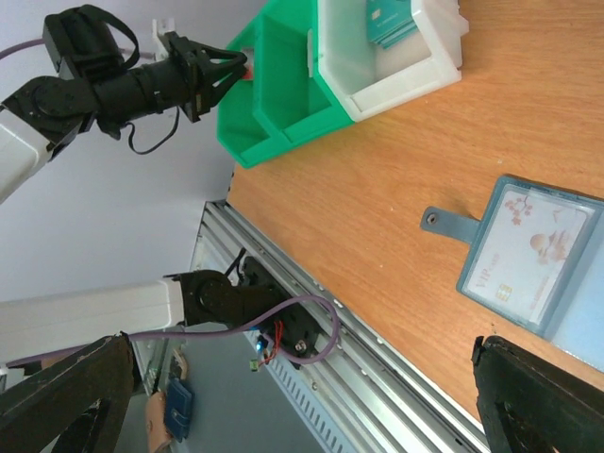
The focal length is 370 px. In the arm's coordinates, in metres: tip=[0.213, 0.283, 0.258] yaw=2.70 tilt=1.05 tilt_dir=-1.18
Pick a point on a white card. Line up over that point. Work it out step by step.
White card: at (535, 228)
Going straight down, the gripper lands at: (592, 315)
Gap right in the image ≈ -0.026 m
Gap up in the image ≈ 0.061 m
Image right, in the arm's axes = (cos(yaw), sin(yaw)) = (cos(2.70), sin(2.70)) = (-0.904, 0.427)
Image up, in the arm's axes = (-sin(yaw), cos(yaw)) = (-0.427, -0.904)
Move = gap right × image right + gap up × image up = -0.026 × (-0.904, 0.427) + 0.061 × (-0.427, -0.904) = (-0.003, -0.066) m
Target = tip + move = (0.213, 0.283) + (-0.003, -0.066) = (0.210, 0.217) m
Length of the move = √((-0.003)² + (-0.066)²) = 0.066 m
Lined up already (within 0.02 m)? 0.066 ≥ 0.02, so no
